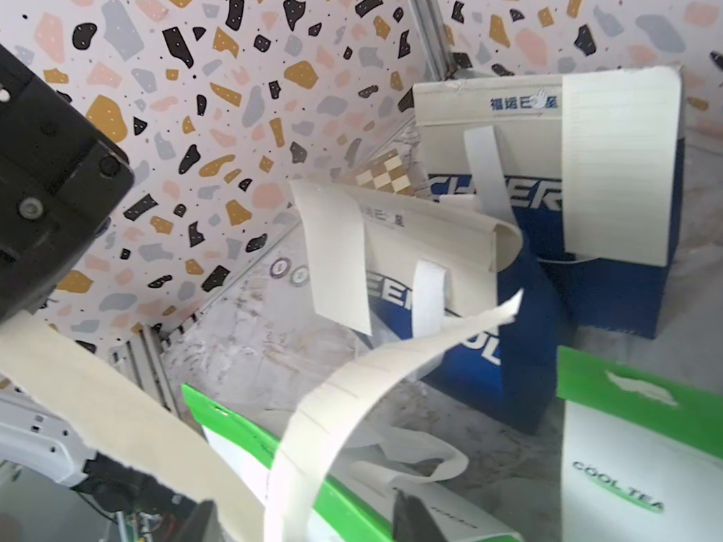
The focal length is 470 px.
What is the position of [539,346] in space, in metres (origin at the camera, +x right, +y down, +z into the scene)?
(0.147, 0.058, 0.419)

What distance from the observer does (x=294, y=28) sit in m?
0.743

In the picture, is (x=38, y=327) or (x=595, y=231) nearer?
(x=38, y=327)

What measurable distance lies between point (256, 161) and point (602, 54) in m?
0.535

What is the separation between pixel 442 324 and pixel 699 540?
183 millimetres

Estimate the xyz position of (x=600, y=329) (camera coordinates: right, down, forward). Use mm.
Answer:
(239, 54, 514)

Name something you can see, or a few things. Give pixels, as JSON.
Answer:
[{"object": "receipt", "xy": [112, 405]}]

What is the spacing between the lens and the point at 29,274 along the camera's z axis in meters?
0.123

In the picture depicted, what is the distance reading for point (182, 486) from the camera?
11.4 centimetres

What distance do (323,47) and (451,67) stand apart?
0.873 feet

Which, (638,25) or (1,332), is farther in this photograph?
(638,25)

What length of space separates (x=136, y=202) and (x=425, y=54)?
1.921 feet

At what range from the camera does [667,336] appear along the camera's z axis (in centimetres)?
49.1

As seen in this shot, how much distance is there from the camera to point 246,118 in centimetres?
76.6

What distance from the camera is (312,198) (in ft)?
1.323

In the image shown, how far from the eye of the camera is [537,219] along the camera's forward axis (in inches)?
17.27

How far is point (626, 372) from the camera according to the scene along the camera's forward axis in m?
0.223
